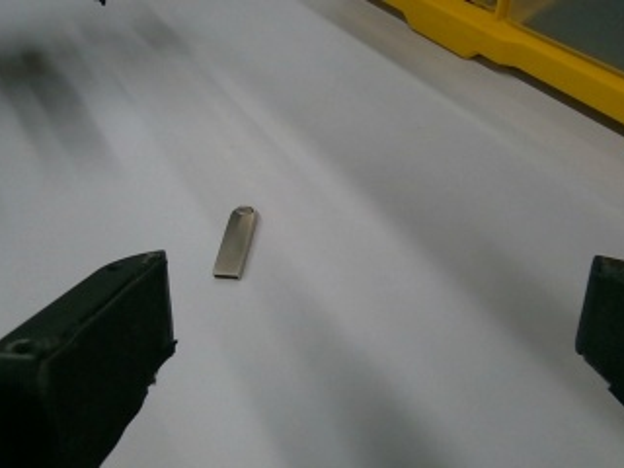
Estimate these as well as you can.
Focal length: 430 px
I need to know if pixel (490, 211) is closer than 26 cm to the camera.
yes
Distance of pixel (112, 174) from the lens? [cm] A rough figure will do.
25 cm
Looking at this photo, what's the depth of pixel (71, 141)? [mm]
269 mm
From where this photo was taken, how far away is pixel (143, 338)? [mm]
77 mm
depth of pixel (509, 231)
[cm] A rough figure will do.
18 cm
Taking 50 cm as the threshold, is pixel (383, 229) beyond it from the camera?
no
